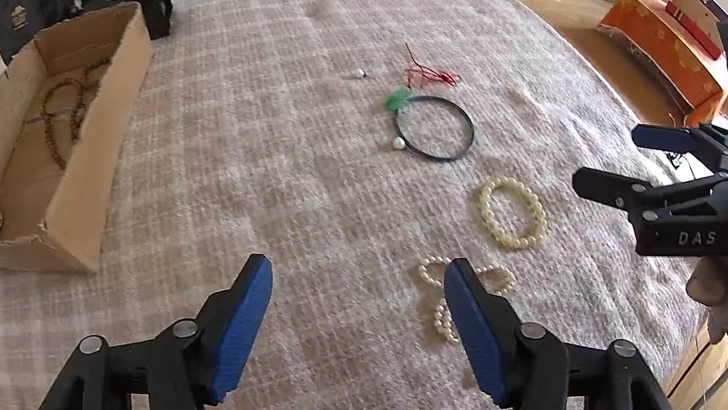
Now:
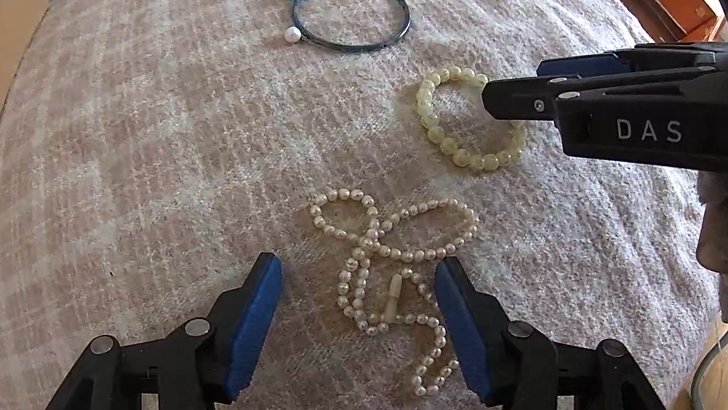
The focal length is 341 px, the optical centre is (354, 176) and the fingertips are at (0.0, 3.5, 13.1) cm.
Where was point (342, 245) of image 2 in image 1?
[436, 291]
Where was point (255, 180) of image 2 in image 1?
[382, 246]
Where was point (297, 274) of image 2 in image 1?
[411, 306]
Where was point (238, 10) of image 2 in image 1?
[353, 113]
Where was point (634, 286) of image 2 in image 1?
[611, 326]
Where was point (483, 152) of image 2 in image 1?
[519, 236]
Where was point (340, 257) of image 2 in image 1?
[435, 298]
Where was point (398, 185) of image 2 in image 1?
[469, 256]
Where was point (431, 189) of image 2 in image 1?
[488, 259]
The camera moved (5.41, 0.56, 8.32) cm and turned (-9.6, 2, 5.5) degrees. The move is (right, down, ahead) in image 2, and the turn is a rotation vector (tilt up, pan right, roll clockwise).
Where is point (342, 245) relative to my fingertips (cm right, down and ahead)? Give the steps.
Same point in image 1: (436, 291)
Lens distortion: too large to triangulate
Depth ≈ 12.7 cm
Right of the camera = (x - centre x) * depth / focal length = (342 - 354) * 12.7 / 341 = -0.4 cm
Down from the camera = (y - centre y) * depth / focal length = (245 - 176) * 12.7 / 341 = 2.6 cm
Offset = (right, down, depth) - fingertips = (-0.4, 2.6, 12.7) - (0.0, 3.5, 13.1) = (-0.4, -0.9, -0.4) cm
Between the fingers? yes
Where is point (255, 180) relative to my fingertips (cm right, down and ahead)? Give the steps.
Same point in image 1: (382, 246)
Lens distortion: small
With the camera's turn undone = (382, 246) rotated by (9.6, -2, -5.5) degrees = (373, 186)
Parallax in x = 373 - 255 = 118 px
Pixels from centre = 373 - 354 = 19 px
Depth = (focal length * move right - pixels from centre * move ahead) / parallax = (341 * 5.41 - 19 * 8.32) / 118 = (1844.81 - 158.08) / 118 = 1686.73 / 118 = 14.3 cm
Right of the camera ≈ -4.3 cm
Down from the camera ≈ 0.1 cm
Offset = (right, down, depth) - fingertips = (-4.3, 0.1, 14.3) - (0.0, 3.5, 13.1) = (-4.3, -3.4, 1.2) cm
Between the fingers? no
